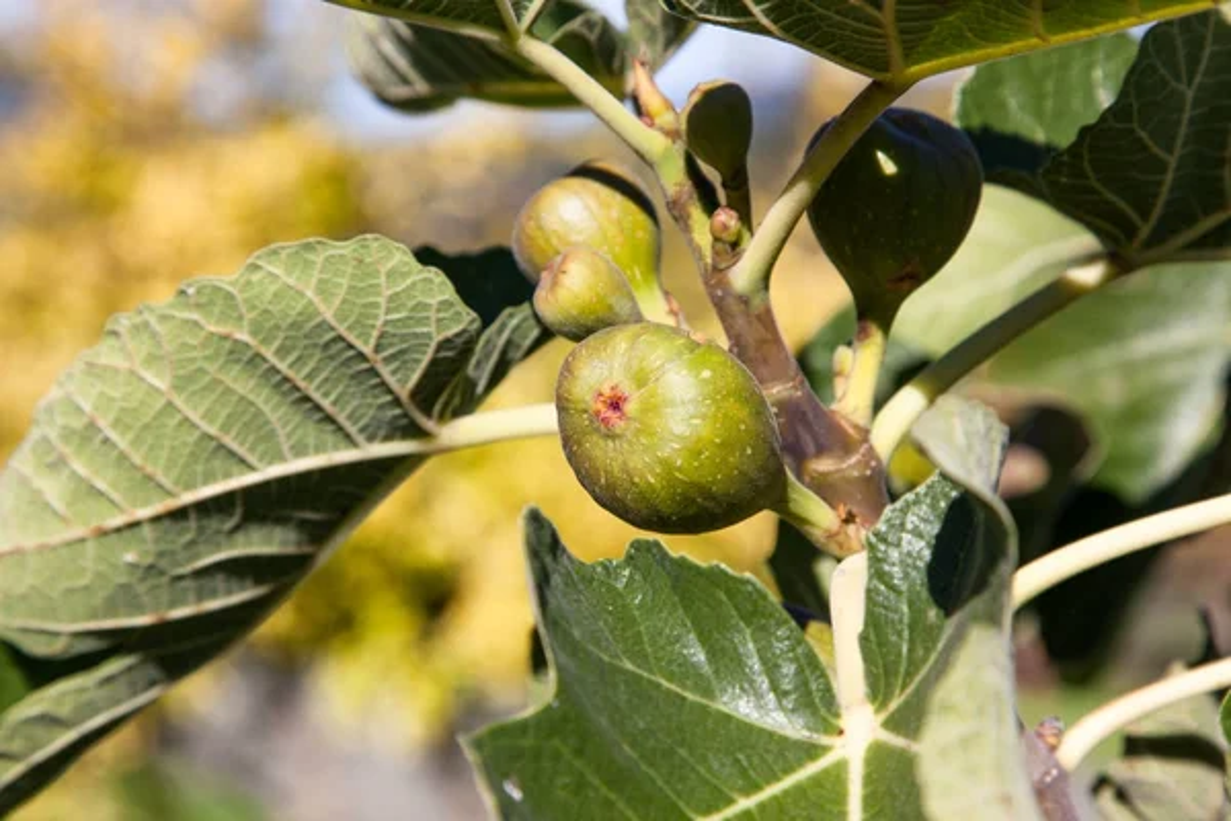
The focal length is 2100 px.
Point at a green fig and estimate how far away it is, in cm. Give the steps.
Pixel: (678, 436)
Opposite edges: (565, 362), (856, 549)
Size in pixels = sqrt((856 - 565)^2 + (549 - 362)^2) = 346 px
Physical size: about 5.6 cm
Depth = focal length * physical size / size in pixels = 2100 * 5.6 / 346 = 34.0 cm
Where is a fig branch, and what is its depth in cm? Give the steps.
Pixel: (739, 317)
Opposite edges: (530, 37), (875, 522)
Size in pixels = sqrt((875 - 530)^2 + (522 - 37)^2) = 595 px
Physical size: about 10.6 cm
Depth = focal length * physical size / size in pixels = 2100 * 10.6 / 595 = 37.4 cm
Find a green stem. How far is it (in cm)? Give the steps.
Pixel: (983, 349)
Opposite edges: (872, 434), (1106, 259)
Size in pixels = sqrt((1106 - 872)^2 + (434 - 259)^2) = 292 px
Physical size: about 5.6 cm
Depth = focal length * physical size / size in pixels = 2100 * 5.6 / 292 = 40.3 cm
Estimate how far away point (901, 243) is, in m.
0.388
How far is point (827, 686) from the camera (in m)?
0.354
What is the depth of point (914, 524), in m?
0.346
